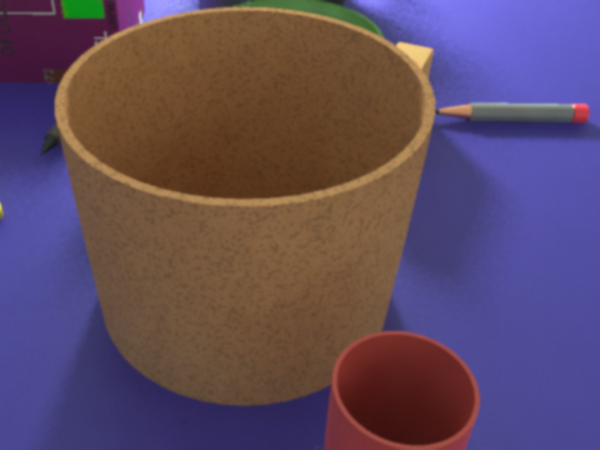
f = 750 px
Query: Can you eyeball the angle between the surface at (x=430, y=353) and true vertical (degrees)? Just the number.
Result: 0
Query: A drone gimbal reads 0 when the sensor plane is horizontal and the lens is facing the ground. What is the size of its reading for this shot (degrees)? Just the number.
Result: 49
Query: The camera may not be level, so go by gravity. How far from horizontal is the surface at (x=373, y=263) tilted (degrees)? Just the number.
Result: 88
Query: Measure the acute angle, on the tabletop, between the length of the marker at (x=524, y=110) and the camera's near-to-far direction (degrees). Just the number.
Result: 86
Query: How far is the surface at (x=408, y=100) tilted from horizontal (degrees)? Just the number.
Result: 88
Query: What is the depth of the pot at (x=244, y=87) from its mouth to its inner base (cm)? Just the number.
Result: 12
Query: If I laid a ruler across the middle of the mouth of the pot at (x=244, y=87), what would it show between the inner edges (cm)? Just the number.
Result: 16
